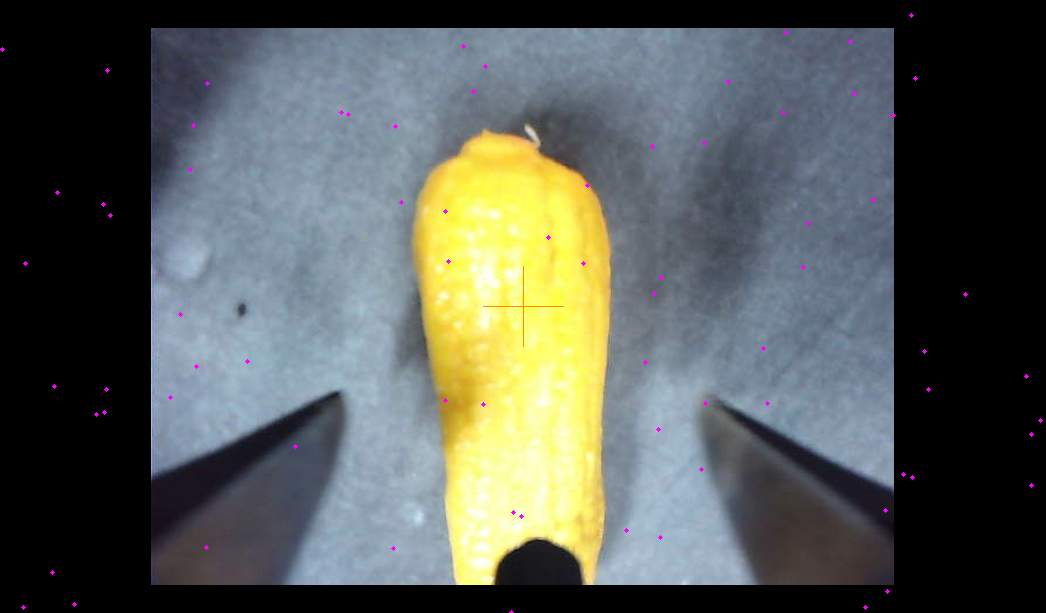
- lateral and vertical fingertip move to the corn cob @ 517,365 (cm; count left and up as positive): 0.3, 2.3
